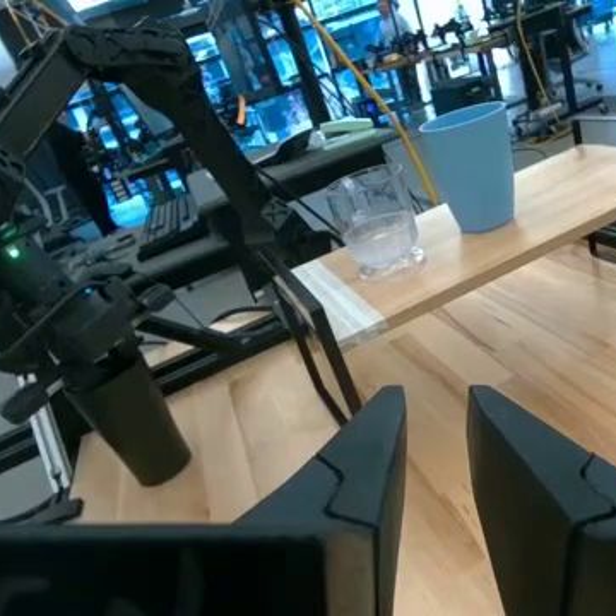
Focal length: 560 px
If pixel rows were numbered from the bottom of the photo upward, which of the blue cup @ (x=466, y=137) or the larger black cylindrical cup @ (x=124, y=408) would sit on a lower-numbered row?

the larger black cylindrical cup

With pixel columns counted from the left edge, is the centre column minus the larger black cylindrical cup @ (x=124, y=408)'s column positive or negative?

positive

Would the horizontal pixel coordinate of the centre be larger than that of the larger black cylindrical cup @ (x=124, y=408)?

yes

